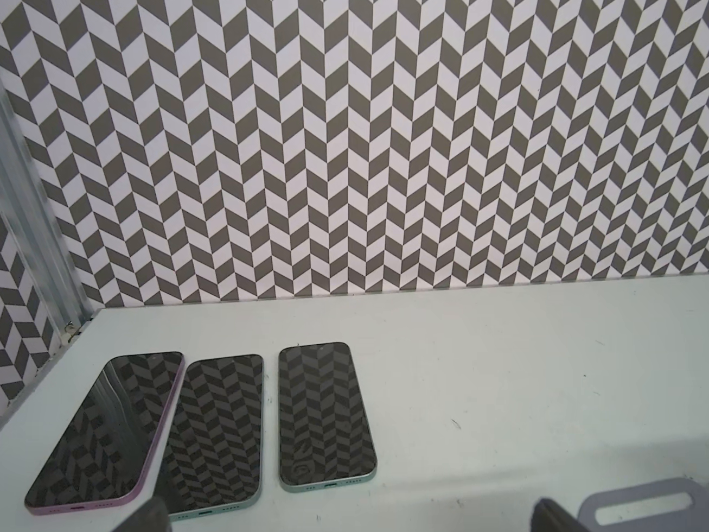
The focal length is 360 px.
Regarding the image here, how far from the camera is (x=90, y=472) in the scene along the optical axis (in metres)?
0.23

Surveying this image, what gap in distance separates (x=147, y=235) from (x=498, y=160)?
45.2 cm

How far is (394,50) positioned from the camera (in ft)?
1.38

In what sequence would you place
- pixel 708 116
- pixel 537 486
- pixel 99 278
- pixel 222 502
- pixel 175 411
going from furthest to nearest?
pixel 708 116 → pixel 99 278 → pixel 175 411 → pixel 537 486 → pixel 222 502

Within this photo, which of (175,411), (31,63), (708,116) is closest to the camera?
(175,411)

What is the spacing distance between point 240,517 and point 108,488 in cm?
9.3

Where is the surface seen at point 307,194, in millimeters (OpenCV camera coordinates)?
(-58, -81, 467)

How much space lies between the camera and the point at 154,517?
7.7 centimetres

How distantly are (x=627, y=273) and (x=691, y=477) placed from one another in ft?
1.25

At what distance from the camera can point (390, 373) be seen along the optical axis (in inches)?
13.75

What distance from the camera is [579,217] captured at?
533mm

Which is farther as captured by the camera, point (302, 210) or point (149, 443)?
point (302, 210)

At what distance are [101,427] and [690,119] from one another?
0.73m

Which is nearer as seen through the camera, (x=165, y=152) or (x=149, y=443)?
(x=149, y=443)

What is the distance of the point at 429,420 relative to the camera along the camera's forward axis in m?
0.30

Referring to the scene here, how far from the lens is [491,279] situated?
54.8cm

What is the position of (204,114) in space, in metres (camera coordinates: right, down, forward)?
(-0.165, -0.154, 0.415)

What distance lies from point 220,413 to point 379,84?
0.36m

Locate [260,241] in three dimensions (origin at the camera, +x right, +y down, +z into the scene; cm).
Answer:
(-12.2, -2.6, 47.9)

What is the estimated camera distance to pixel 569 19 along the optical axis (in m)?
0.44

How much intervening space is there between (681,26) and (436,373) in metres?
0.46

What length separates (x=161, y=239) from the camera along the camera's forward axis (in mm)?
458

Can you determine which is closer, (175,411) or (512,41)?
(175,411)
